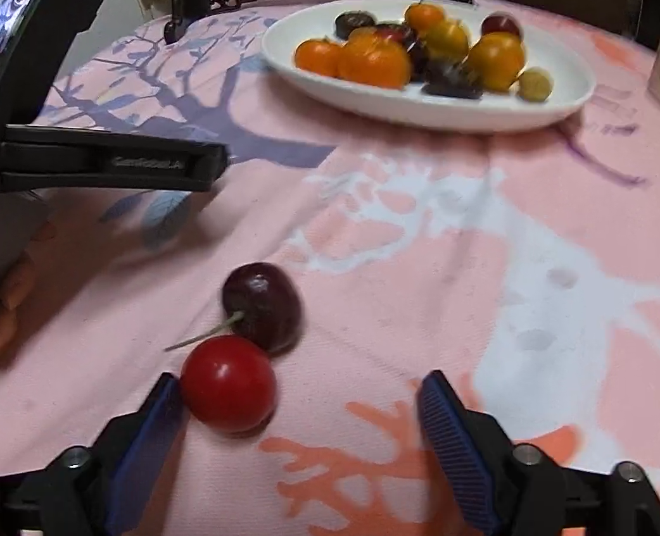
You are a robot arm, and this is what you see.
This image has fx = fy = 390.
Who is nearer to the camera, the spot at pixel x=38, y=339 or the spot at pixel x=516, y=126?
the spot at pixel x=38, y=339
Who is nearer to the camera, the spot at pixel x=249, y=529 or the spot at pixel x=620, y=255?
the spot at pixel x=249, y=529
Who is nearer to the camera, the spot at pixel x=308, y=299 or the spot at pixel x=426, y=520?
the spot at pixel x=426, y=520
